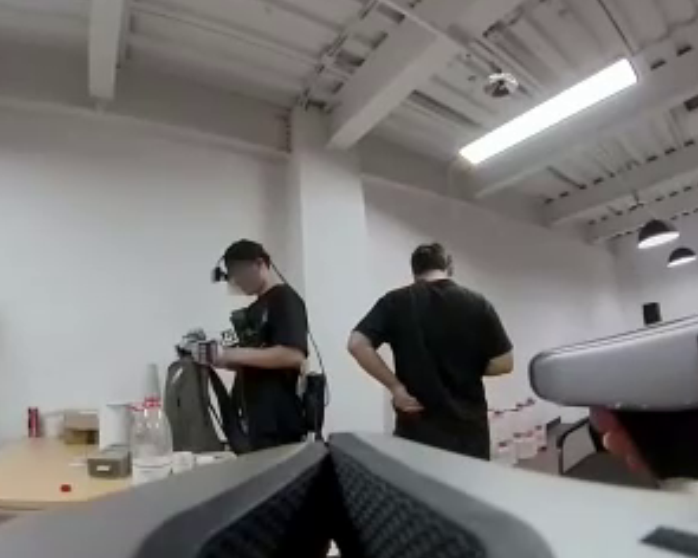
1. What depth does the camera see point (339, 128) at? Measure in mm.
2291 millimeters.
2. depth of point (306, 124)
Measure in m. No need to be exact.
2.39 meters.
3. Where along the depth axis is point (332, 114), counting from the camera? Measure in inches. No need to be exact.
94 inches.
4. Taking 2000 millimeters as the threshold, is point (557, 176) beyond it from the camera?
Yes.
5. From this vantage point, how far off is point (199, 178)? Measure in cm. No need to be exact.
206 centimeters.
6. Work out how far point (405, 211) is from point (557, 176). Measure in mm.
2108 millimeters.
